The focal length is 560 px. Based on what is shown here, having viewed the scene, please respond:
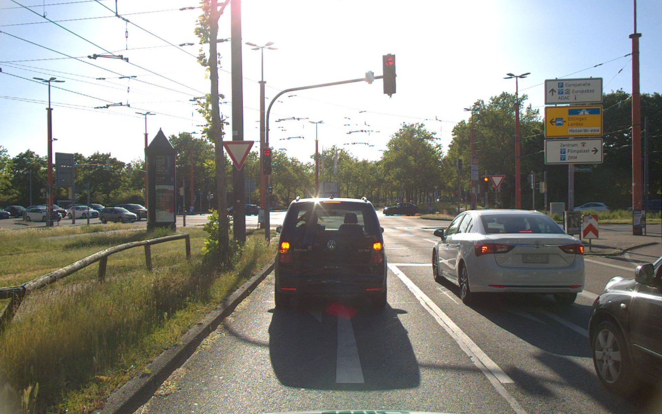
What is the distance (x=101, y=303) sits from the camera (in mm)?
6000

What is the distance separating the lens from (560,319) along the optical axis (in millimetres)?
7555

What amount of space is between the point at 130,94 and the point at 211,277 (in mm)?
13648

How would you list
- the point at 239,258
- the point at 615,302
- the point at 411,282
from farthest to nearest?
the point at 239,258, the point at 411,282, the point at 615,302

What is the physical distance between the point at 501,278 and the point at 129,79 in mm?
18022

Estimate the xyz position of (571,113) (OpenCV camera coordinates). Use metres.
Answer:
(9.41, -3.44, 22.33)

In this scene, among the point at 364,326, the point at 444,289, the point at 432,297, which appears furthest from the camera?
the point at 444,289

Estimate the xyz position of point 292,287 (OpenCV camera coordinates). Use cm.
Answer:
(-63, 114, 799)

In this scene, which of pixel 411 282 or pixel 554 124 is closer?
pixel 411 282

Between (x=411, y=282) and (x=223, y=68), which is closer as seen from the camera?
(x=411, y=282)

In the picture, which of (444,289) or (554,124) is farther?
(554,124)

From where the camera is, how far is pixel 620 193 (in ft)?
222

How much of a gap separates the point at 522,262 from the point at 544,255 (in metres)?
0.35

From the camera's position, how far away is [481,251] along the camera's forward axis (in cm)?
839

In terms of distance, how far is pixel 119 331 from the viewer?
19.7 feet

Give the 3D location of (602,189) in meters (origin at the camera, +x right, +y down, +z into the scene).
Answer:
(31.99, -1.60, 66.80)

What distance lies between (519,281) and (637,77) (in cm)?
2622

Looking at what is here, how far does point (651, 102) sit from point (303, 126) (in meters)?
50.2

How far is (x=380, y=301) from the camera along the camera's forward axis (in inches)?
333

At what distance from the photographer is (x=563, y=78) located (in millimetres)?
22549

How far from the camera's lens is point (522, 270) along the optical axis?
26.5 feet

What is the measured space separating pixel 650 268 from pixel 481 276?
434cm

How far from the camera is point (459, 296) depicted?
9.53 meters
